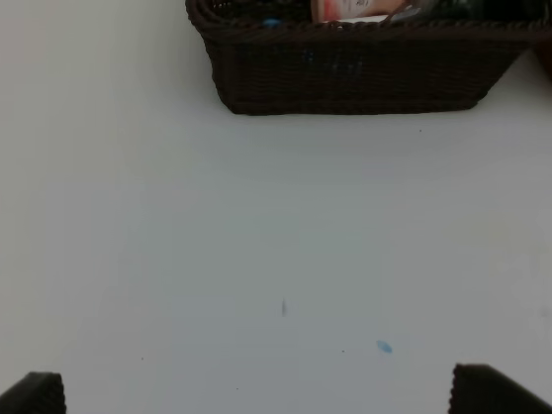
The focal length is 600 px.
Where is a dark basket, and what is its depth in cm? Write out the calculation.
Pixel: (300, 66)
Endpoints: (210, 57), (515, 57)
Span in the image = 515 - 210 = 305 px
Physical span ≈ 25.0 cm
Distance = focal length * physical span / span in the image = 600 * 25.0 / 305 = 49.2 cm
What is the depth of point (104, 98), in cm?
54.5
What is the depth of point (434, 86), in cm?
51.7
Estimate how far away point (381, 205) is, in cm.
49.2
